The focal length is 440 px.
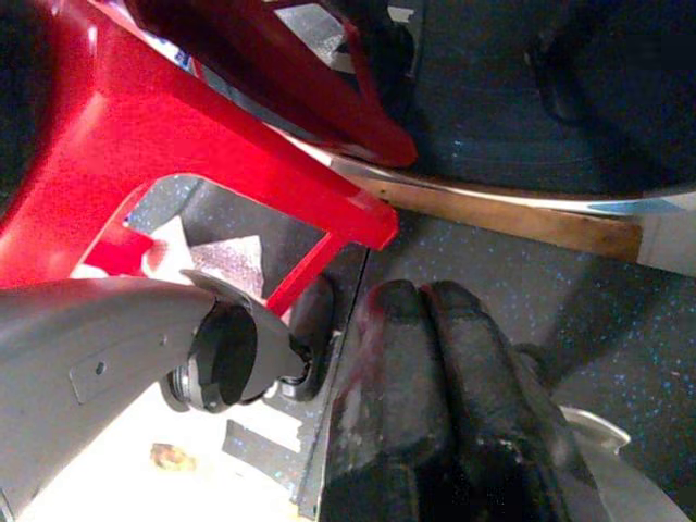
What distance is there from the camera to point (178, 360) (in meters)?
0.28

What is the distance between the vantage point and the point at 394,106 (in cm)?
62.5

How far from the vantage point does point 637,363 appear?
1.856 feet

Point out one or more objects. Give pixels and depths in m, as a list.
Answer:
- red basket (164, 131): 0.270 m

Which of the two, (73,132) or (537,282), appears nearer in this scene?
(73,132)

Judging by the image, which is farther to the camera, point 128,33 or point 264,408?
point 264,408

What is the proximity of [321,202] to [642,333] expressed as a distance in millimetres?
459

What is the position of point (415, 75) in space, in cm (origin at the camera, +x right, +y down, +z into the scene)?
(9.1, -25.4, 60.4)

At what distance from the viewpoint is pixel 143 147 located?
0.27 metres

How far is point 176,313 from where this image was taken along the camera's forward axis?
28.1 centimetres

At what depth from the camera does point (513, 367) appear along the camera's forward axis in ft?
0.21

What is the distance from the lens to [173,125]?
0.889 ft

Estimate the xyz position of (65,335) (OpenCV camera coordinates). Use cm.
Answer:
(-12.7, 3.5, 19.0)

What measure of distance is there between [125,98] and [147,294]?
0.12 m

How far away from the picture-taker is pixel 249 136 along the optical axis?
0.32m

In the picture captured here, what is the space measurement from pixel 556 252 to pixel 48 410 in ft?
1.97

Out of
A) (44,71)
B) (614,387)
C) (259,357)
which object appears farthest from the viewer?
(614,387)

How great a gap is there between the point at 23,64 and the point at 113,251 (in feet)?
1.85
